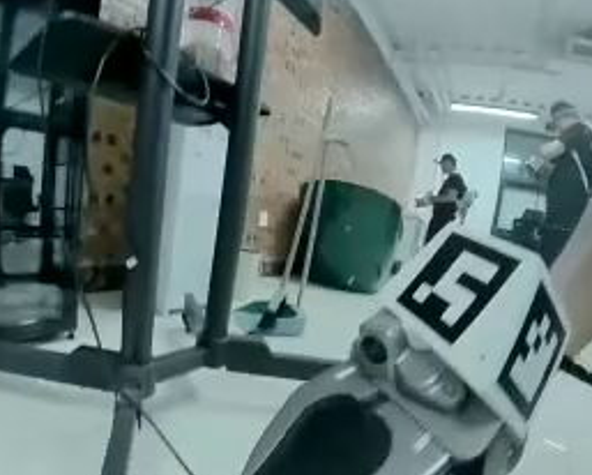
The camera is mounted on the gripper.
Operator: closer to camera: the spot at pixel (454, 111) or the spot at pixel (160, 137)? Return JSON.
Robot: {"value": "spot at pixel (160, 137)"}
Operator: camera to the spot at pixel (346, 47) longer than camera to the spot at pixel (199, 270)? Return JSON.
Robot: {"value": true}
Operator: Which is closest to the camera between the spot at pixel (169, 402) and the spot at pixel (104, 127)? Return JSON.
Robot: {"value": "spot at pixel (169, 402)"}
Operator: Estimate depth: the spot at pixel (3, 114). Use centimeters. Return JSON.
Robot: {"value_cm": 54.8}
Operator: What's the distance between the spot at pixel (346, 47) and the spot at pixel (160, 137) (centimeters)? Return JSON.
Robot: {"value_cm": 277.0}
